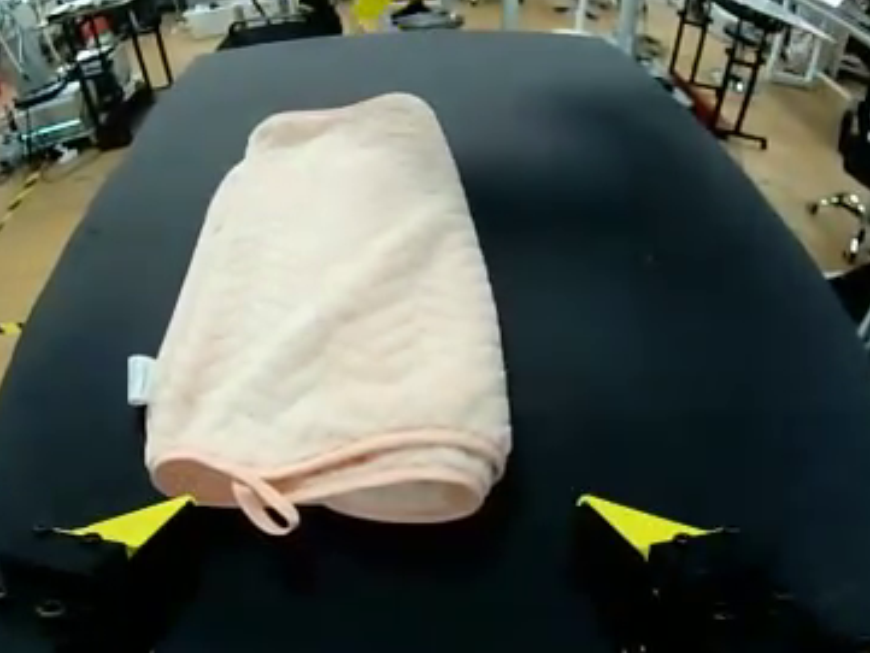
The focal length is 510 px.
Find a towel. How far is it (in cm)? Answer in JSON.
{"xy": [331, 316], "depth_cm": 27.2}
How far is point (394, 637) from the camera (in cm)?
19.5
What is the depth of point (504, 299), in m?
0.329
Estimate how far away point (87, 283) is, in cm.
36.3
